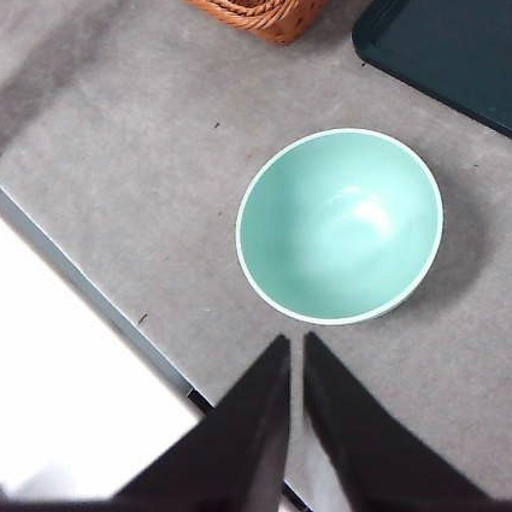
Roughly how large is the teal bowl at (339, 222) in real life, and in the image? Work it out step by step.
Actual size ~ 12.1 cm
Edges: (236, 227), (441, 227)
Size in the image = 441 - 236 = 205 px
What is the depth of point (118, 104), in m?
0.469
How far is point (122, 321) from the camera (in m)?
0.391
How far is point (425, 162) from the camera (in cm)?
36.9
